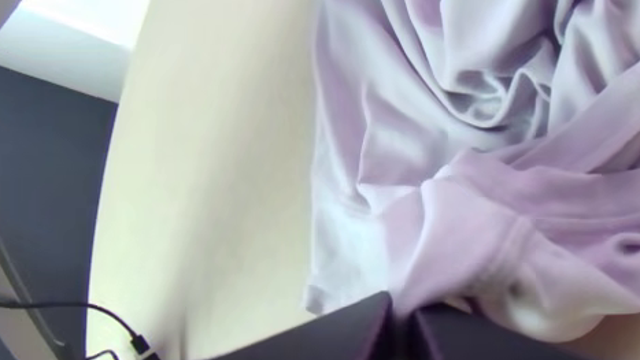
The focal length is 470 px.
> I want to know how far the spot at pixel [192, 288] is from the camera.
Approximately 0.448 m
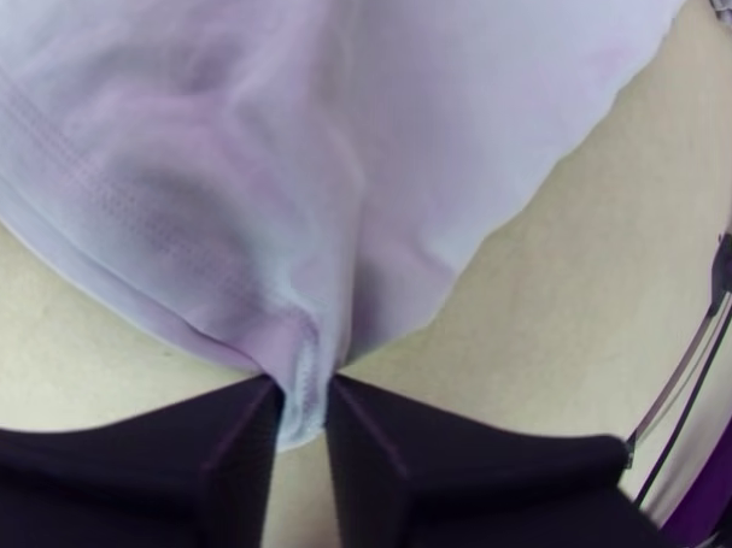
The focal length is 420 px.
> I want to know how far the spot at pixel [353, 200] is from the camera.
Approximately 0.110 m
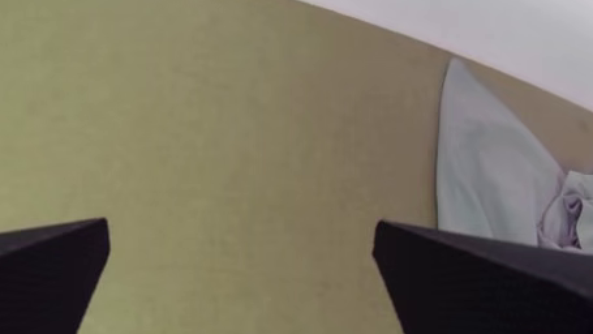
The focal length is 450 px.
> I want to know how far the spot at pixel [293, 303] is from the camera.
Approximately 0.354 m
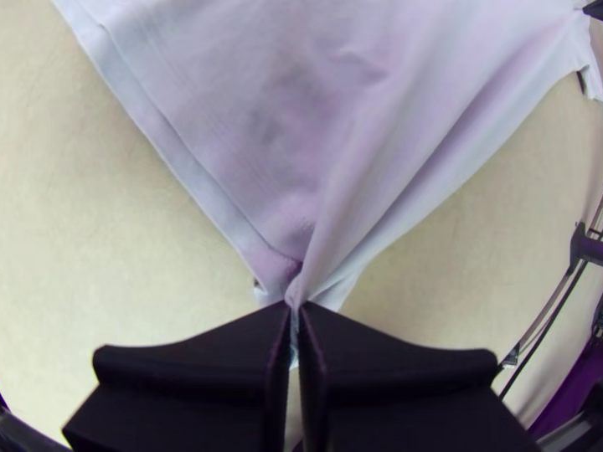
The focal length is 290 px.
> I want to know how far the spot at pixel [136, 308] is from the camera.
Approximately 0.120 m
